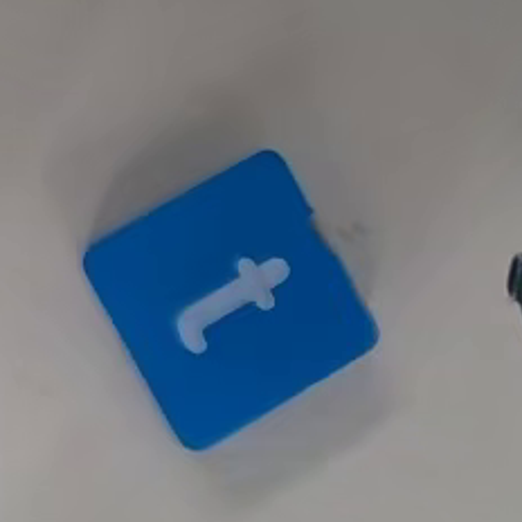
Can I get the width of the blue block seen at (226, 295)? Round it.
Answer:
approx. 0.03 m
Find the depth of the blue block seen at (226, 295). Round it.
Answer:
approx. 0.13 m
